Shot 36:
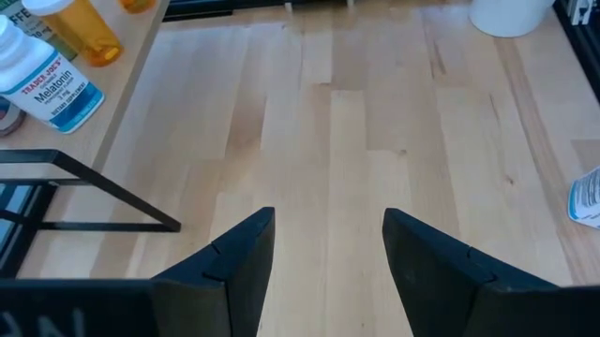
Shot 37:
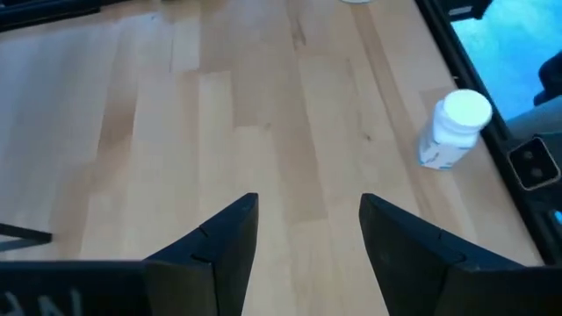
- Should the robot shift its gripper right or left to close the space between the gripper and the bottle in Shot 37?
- right
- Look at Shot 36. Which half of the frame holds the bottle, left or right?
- left
